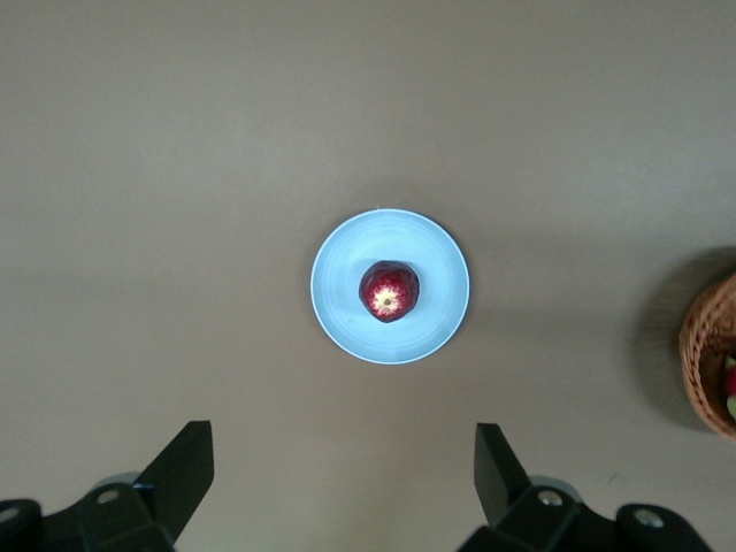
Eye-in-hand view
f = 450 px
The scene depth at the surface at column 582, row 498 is 0.627 m.
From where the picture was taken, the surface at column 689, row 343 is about 0.509 m away.
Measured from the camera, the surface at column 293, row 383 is 0.622 m away.
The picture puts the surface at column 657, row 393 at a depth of 0.591 m.
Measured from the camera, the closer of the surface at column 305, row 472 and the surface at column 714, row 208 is the surface at column 714, row 208.
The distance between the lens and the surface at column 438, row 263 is 0.562 m.
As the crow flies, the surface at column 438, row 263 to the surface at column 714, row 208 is 0.344 m.
